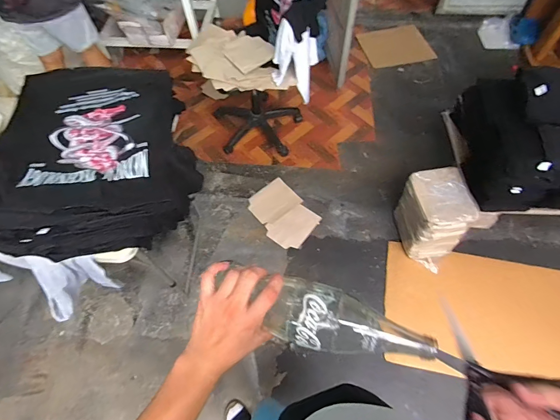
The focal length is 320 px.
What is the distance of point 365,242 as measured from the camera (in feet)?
5.725

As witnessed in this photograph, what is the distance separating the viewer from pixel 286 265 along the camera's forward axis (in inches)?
68.70

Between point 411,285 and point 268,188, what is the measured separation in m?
0.964

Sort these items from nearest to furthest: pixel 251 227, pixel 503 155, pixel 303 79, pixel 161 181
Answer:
pixel 161 181, pixel 503 155, pixel 303 79, pixel 251 227

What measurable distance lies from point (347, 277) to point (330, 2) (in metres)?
1.807

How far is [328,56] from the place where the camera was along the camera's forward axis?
2572 mm

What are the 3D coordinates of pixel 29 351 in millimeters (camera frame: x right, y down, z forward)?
(-1208, 686, 1549)

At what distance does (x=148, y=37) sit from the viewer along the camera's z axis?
2.390 meters

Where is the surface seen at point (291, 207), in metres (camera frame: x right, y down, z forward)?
(0.064, -0.016, 1.872)

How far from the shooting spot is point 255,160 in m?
2.181

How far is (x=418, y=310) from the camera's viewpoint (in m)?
1.700

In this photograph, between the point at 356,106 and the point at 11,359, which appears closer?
the point at 11,359

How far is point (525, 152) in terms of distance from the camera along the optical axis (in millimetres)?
1281

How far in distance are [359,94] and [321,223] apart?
1098mm

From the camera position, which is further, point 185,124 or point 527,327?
point 185,124

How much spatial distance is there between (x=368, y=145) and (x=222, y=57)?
3.372 feet

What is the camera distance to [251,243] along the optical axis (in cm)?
180.1

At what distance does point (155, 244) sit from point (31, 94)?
2.913 feet

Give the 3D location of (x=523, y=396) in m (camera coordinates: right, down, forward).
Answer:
(0.233, 0.179, 0.304)

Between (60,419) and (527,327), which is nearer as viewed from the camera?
(60,419)

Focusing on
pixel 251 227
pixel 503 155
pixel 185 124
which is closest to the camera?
pixel 503 155

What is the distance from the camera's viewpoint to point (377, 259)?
1.719 meters

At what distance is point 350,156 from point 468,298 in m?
1.073
